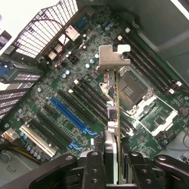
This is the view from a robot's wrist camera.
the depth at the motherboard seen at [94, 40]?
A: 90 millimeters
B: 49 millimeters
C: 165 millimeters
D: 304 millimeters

D

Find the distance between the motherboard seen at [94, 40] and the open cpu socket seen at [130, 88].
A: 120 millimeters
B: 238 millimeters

A

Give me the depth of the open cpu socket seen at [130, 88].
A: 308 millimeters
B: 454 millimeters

A

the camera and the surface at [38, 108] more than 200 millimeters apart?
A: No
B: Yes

B

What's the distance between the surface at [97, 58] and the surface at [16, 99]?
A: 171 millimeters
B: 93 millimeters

A

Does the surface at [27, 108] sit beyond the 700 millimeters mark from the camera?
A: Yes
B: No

B

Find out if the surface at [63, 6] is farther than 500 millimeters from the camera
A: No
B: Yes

A

